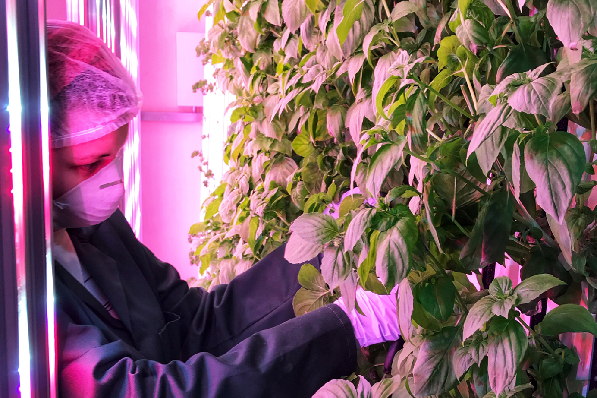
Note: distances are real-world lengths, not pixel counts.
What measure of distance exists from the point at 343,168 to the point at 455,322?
1.73 ft

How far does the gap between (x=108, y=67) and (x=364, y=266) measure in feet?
2.13

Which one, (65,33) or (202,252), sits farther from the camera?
(202,252)

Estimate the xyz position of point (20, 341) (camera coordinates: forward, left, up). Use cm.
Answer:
(57, 32, -16)

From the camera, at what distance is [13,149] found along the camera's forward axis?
544 mm

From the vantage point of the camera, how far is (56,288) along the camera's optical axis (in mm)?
826

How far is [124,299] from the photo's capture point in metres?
1.11

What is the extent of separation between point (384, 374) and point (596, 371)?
0.40 m

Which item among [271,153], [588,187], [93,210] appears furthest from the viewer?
[271,153]

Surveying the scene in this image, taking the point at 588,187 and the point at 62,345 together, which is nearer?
the point at 588,187

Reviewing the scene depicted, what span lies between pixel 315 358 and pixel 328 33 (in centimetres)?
61

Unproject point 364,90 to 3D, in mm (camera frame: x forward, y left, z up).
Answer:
(901, -120, 198)

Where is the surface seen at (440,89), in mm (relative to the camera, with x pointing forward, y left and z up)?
(722, -207, 159)

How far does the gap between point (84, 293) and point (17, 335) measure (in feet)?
1.33

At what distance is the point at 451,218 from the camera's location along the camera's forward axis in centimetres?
65

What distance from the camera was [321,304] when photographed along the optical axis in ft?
3.43

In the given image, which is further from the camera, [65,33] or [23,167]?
[65,33]

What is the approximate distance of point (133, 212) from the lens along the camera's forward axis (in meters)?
2.71

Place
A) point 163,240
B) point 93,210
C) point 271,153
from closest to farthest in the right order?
1. point 93,210
2. point 271,153
3. point 163,240

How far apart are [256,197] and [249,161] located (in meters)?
0.28

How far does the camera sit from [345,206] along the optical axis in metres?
0.88

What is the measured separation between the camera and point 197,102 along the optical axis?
11.1ft

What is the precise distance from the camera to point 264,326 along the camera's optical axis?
1266 millimetres
